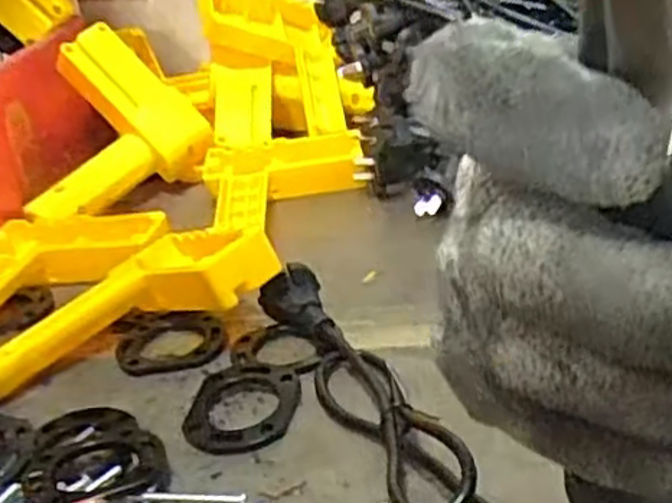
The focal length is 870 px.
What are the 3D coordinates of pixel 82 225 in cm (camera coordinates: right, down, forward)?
(-16.3, -1.4, 59.1)

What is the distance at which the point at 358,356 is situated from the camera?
0.428 meters

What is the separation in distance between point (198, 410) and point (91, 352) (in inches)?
3.90

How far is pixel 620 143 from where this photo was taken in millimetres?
134

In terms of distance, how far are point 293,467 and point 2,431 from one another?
0.137 meters

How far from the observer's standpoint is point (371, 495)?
13.63 inches

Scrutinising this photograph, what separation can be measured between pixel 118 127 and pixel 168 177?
0.161 feet

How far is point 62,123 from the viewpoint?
65.9 centimetres

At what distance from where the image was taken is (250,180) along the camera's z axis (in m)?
0.644

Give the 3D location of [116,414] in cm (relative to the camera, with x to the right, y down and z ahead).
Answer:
(-10.4, 7.8, 41.6)

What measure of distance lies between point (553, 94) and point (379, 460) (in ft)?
0.830

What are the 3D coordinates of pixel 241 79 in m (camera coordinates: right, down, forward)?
(-0.070, -0.129, 0.705)

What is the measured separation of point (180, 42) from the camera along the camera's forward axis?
81.8cm

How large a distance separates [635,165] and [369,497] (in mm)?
242

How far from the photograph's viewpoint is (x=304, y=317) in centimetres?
45.3

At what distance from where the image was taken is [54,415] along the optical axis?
431 millimetres

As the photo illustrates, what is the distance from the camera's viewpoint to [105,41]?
670 millimetres
